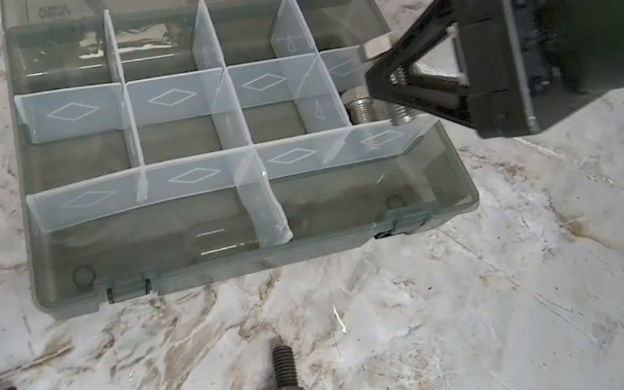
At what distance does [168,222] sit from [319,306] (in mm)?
118

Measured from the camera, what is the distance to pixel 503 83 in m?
0.218

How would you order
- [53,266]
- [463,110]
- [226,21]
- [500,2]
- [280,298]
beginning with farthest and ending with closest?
1. [226,21]
2. [280,298]
3. [53,266]
4. [463,110]
5. [500,2]

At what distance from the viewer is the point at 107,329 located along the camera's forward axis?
11.39 inches

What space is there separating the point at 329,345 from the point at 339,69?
0.641 ft

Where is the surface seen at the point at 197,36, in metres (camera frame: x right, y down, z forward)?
(-0.092, -0.118, 0.371)

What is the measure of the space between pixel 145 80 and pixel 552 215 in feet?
1.102

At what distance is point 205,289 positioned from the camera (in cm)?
32.3

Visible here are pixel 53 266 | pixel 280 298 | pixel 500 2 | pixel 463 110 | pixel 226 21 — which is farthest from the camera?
pixel 226 21

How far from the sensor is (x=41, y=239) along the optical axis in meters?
0.276

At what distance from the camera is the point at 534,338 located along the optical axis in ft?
1.289

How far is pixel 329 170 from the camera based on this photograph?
0.394 metres

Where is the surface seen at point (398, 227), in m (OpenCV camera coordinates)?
(0.052, 0.020, 0.346)

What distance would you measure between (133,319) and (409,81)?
0.215 m

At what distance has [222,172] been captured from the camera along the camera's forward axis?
33.0cm

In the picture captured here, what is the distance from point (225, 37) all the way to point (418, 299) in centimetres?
24.5

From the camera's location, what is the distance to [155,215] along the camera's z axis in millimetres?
330

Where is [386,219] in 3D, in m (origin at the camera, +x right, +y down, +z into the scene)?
(0.043, 0.015, 0.332)

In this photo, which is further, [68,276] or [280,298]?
[280,298]

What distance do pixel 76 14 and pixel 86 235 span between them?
0.619 feet

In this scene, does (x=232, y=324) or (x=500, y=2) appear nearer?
(x=500, y=2)

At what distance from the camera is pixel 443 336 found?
0.369 m

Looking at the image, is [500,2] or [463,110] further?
[463,110]
